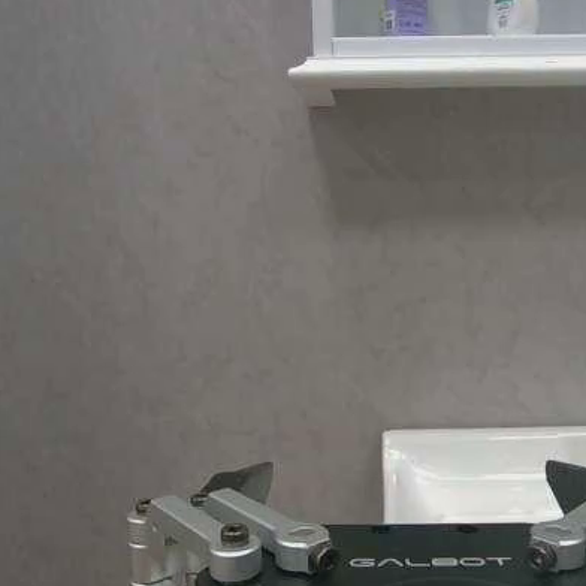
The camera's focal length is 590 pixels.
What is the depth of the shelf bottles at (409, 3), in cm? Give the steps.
Physical size ≈ 3.9 cm
Edges: (386, 3), (428, 3)
Size in the image = 428 − 386 = 42 px
Distance from the camera = focal length × physical size / size in the image = 590 × 3.9 / 42 = 54.8 cm
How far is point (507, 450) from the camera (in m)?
0.679
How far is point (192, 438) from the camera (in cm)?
70.9
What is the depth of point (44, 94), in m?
0.626
